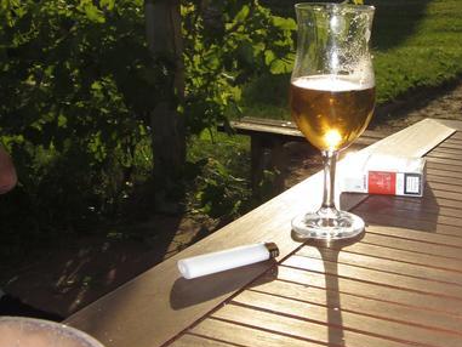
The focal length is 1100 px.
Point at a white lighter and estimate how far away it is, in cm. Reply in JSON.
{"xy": [227, 259], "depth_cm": 82.1}
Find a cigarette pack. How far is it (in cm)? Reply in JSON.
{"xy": [383, 175], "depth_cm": 98.9}
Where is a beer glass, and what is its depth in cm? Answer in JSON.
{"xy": [332, 101], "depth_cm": 84.8}
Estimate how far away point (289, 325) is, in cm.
74.4
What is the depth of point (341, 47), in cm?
86.0
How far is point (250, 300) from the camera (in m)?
0.778
